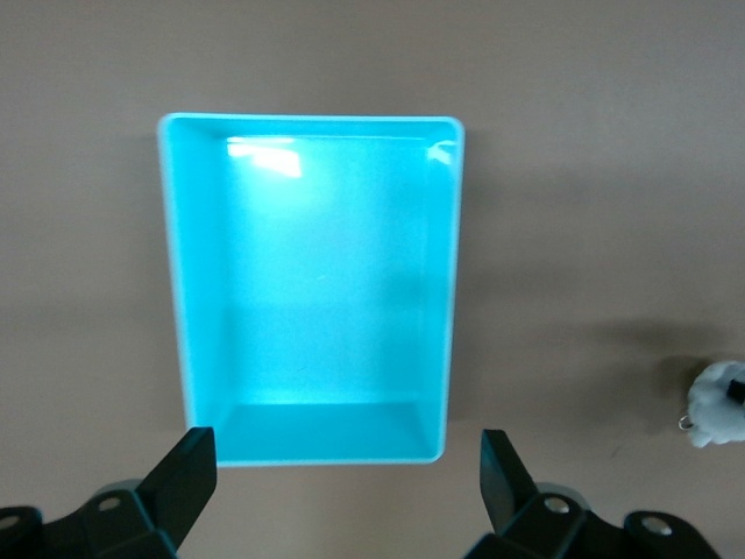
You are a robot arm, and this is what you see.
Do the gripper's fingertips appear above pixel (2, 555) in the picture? Yes.
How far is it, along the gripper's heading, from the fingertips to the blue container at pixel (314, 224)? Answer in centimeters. Depth-wise, along the approach, the blue container at pixel (314, 224) lies in front of the fingers by 32.5 cm.
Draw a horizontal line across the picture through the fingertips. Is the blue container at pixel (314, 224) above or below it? The blue container at pixel (314, 224) appears above the fingertips in the picture.
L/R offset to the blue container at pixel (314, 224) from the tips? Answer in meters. The lateral offset of the blue container at pixel (314, 224) from the gripper fingertips is 0.055 m left.
